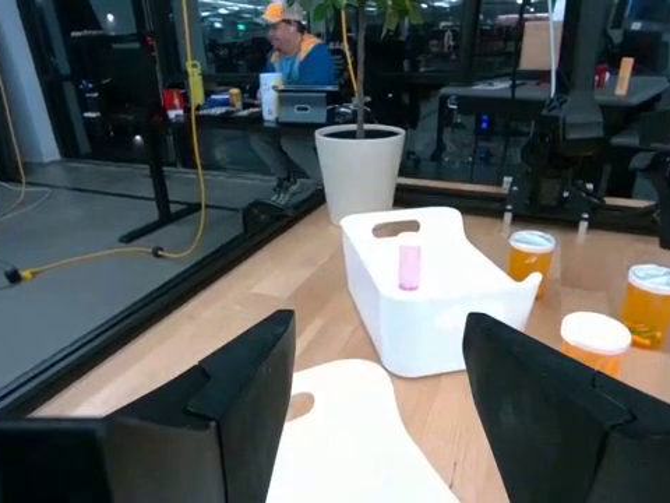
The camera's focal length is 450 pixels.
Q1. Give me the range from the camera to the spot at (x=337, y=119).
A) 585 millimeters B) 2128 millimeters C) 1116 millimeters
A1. B

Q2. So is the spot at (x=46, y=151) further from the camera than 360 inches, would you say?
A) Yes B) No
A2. B

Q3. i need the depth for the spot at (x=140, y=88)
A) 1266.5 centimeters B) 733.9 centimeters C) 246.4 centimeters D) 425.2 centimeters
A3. C

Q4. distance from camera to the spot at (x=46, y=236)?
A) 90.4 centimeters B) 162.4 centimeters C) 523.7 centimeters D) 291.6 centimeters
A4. D

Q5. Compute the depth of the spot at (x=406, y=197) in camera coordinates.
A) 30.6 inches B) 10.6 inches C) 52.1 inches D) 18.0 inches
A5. A

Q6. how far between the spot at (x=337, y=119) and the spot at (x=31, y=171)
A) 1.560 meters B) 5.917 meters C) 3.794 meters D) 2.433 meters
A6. C

